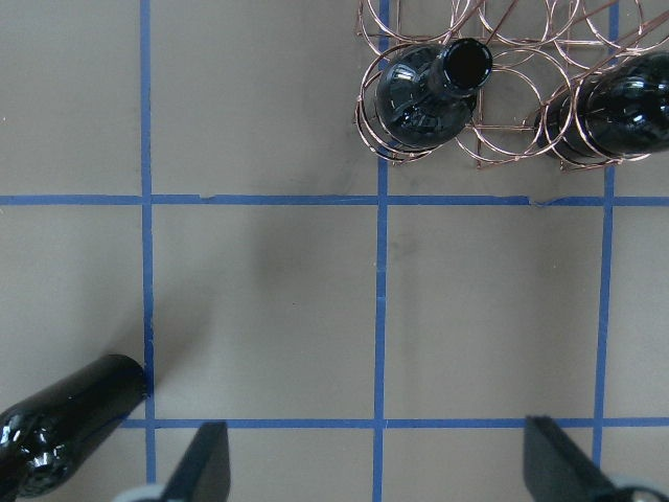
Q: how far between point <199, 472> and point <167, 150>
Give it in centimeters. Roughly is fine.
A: Somewhere around 44 cm.
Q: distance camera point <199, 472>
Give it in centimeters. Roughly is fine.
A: Maybe 12 cm.
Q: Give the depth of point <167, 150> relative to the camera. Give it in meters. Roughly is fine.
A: It's 0.50 m away.
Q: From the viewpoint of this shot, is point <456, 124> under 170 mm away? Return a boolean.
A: false
